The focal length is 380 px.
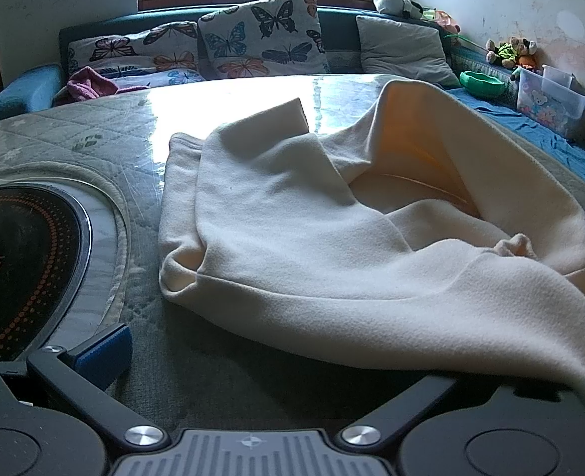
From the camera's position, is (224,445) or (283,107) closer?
(224,445)

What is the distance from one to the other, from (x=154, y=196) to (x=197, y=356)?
138mm

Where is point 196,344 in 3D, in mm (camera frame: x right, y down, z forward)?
(-42, 47, 156)

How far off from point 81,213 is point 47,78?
1.383 meters

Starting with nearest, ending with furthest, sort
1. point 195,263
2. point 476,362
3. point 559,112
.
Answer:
point 476,362 < point 195,263 < point 559,112

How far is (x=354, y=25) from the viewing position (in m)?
1.861

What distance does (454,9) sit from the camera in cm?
213.6

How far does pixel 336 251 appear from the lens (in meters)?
0.187

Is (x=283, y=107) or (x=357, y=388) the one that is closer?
(x=357, y=388)

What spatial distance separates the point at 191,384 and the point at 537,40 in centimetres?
245.6

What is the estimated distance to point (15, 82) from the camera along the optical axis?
3.582 ft

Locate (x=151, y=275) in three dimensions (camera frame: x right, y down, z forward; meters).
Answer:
(-0.075, 0.020, 0.188)

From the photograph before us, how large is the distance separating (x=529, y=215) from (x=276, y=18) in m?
1.796

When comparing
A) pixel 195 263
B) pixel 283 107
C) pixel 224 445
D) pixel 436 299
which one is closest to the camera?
pixel 224 445

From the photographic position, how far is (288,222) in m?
0.216

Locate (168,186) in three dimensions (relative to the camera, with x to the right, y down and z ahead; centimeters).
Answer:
(-8.2, -3.4, 23.7)

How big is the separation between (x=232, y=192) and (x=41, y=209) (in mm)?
147

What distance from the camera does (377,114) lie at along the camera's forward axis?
0.839 ft

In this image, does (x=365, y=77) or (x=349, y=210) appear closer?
(x=349, y=210)

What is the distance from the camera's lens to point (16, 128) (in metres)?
0.362

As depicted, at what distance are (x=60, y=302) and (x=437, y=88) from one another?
10.46 inches

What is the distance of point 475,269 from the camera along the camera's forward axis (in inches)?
4.74

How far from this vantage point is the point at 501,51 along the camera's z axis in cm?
180.9
